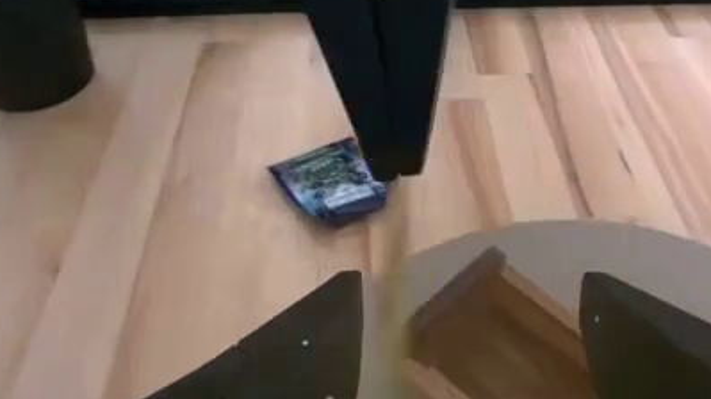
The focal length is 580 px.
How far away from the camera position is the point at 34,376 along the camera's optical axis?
0.318 metres

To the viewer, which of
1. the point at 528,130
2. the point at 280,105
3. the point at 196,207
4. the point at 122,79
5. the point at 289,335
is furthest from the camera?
the point at 122,79

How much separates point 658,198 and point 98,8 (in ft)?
1.623

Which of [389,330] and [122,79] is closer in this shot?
[389,330]

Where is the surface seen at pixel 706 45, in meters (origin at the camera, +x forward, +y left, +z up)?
(0.478, -0.313, 0.138)

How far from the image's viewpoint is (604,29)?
50.2cm

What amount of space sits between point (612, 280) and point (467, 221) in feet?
0.896

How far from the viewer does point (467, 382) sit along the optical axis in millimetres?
286

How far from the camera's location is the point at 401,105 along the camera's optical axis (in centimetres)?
9.3

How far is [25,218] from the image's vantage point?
1.287 feet

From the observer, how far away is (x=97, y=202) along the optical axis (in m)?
0.397

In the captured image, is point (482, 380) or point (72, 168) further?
point (72, 168)

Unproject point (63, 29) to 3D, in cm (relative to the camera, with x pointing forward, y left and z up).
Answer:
(43.6, 20.5, 12.1)

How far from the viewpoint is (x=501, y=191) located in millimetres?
382

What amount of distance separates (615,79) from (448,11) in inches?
16.64

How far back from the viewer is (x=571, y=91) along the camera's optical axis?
0.446 meters

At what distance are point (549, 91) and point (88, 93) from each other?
1.189 ft

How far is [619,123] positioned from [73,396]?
1.288ft

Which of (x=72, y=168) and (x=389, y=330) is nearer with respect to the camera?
(x=389, y=330)

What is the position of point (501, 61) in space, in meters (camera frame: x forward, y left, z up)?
(0.477, -0.125, 0.117)

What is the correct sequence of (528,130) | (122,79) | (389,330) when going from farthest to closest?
(122,79)
(528,130)
(389,330)

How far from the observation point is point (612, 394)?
8.9 cm

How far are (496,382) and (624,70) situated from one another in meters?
0.310
